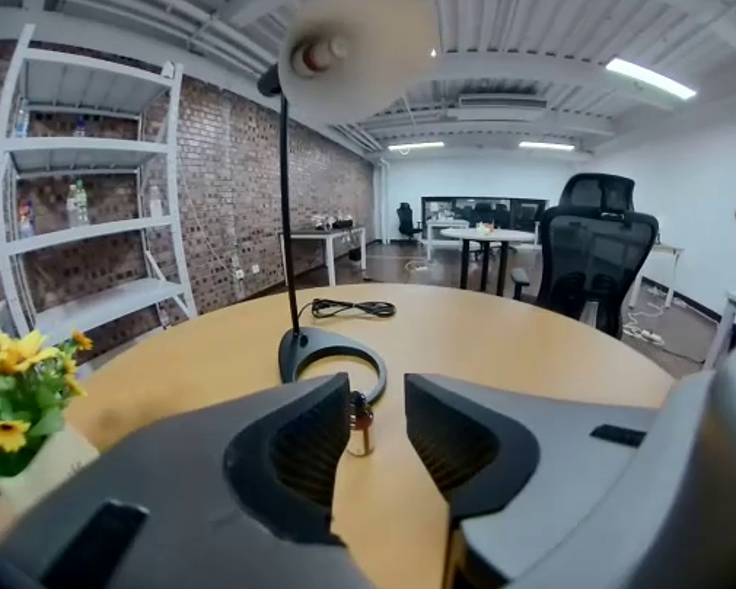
What's the straight distance from pixel (353, 260) over to pixel (181, 229)?
A) 8.8 feet B) 4.9 feet C) 2.8 feet D) 15.7 feet
Answer: A)
Give me the range from the camera to pixel (200, 403).
A) 0.8 feet B) 1.4 feet
Answer: A)
How far is pixel (353, 260) from me, looking through this camera?
A) 7.0 feet B) 12.5 feet
Answer: B)
how far between pixel (471, 274) and pixel (548, 124)
A) 11.3 feet B) 24.2 feet C) 52.0 feet
Answer: A)
distance from camera to pixel (513, 359)?
A) 1.1 feet B) 1.8 feet
Answer: A)
in the picture how much farther away pixel (471, 274) is than pixel (181, 229)
A) 3.7 feet B) 7.9 feet C) 5.4 feet D) 11.5 feet
Answer: C)
What distance separates pixel (306, 139) from pixel (513, 359)?
A) 26.5 feet B) 12.4 feet C) 120.9 feet D) 56.6 feet
Answer: B)
what depth is pixel (306, 139) at
A) 9.4 feet B) 4.9 feet C) 34.6 feet D) 18.0 feet
Answer: A)
